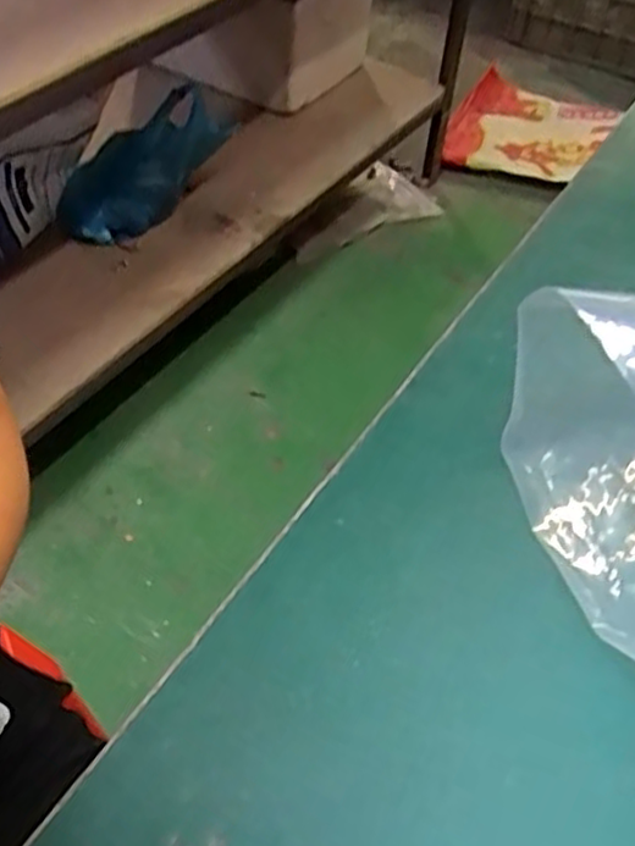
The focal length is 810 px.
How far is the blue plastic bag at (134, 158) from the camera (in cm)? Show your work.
Edges: (66, 235), (208, 108)
Actual span ≈ 30.9 cm
Span in the image = √((208 − 66)² + (235 − 108)²) = 191 px
Distance from the camera = focal length × actual span ÷ span in the image = 810 × 30.9 ÷ 191 = 131.0 cm
